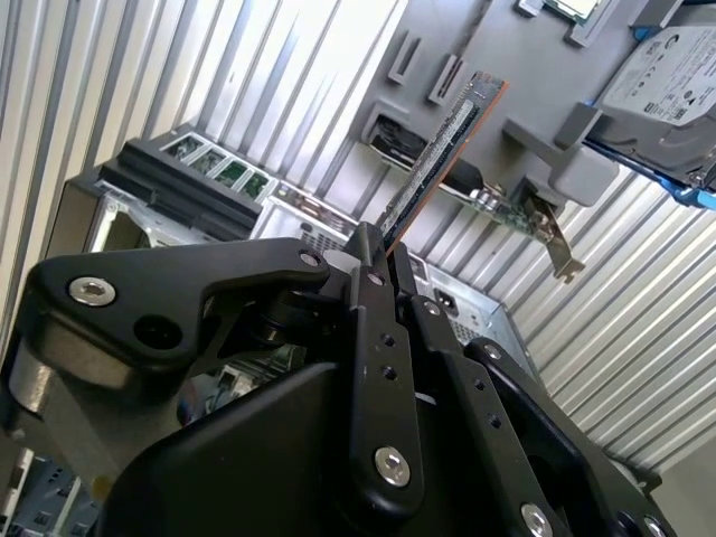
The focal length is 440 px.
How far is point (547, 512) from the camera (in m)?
0.07
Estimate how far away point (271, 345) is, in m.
0.10
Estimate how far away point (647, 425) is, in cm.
53.6
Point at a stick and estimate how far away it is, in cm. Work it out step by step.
Position in the image: (442, 157)
Opposite edges: (383, 236), (492, 76)
Span in the image = sqrt((492 - 383)**2 + (236 - 76)**2) = 194 px
Real span ~ 5.8 cm
Distance = focal length * real span / span in the image = 440 * 5.8 / 194 = 13.2 cm
